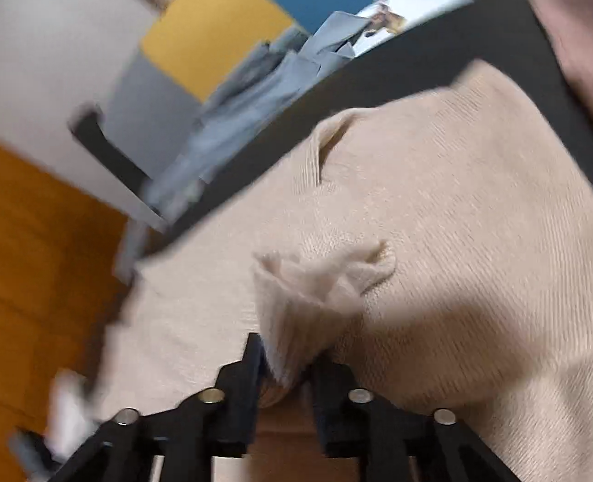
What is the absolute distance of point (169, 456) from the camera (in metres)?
0.046

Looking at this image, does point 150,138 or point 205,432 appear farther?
point 150,138

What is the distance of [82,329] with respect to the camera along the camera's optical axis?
834 millimetres

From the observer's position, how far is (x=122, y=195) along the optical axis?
125.1cm

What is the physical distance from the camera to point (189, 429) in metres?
0.055

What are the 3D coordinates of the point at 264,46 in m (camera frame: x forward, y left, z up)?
(0.679, 0.083, 0.574)

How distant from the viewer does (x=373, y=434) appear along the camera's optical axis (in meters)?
0.054

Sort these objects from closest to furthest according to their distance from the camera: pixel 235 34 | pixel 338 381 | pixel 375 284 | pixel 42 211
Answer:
pixel 338 381, pixel 375 284, pixel 235 34, pixel 42 211

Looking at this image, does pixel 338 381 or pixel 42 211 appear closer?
pixel 338 381

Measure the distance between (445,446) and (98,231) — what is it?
57.59 inches

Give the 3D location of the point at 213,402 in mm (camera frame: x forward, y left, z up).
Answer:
(66, 23, -44)

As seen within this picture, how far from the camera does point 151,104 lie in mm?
826

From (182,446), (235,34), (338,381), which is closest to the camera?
(182,446)

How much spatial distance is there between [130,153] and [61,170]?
0.608 meters

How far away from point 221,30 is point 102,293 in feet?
3.653

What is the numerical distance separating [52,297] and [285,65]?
3.806 feet

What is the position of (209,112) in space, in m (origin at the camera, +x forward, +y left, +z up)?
(0.805, 0.268, 0.416)

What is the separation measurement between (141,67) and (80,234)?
79.3 centimetres

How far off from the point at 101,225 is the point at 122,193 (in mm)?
204

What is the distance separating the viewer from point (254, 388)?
7.5cm

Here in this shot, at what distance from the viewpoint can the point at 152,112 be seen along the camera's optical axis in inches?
33.14

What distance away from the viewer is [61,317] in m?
0.785

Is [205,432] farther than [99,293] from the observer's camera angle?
No
